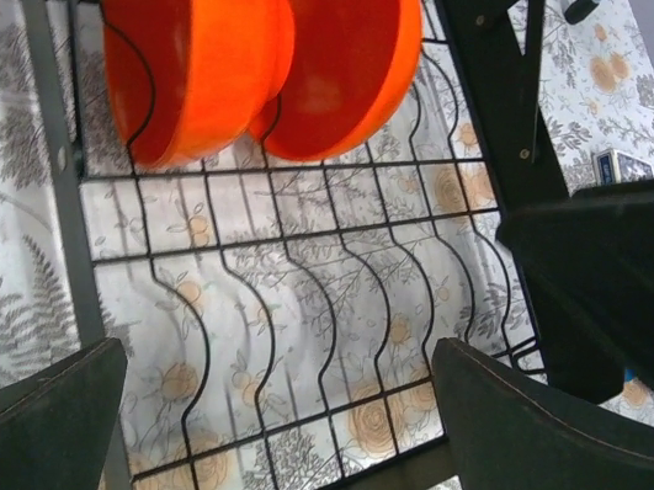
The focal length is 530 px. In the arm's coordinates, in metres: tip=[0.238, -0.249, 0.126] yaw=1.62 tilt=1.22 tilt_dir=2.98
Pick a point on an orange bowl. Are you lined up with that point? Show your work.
Orange bowl: pixel (197, 27)
Where the gripper would land, going straight down: (160, 378)
Gap right in the picture ≈ -0.028 m, ignoring height (the point only appears right of the landing spot because of the viewpoint)
Gap up in the picture ≈ 0.103 m
Picture right, in the arm's axes = (cos(yaw), sin(yaw)) = (cos(1.62), sin(1.62)) = (-0.049, 0.999)
Picture up, in the arm's axes = (-sin(yaw), cos(yaw)) = (-0.999, -0.049)
Move = gap right · picture right + gap up · picture up = -0.028 · (-0.049, 0.999) + 0.103 · (-0.999, -0.049) = (-0.102, -0.033) m
Target = tip + move = (0.238, -0.249) + (-0.102, -0.033) = (0.136, -0.282) m
Distance to move = √((-0.102)² + (-0.033)²) = 0.107 m
Lined up (within 0.02 m)? 0.107 ≥ 0.02, so no
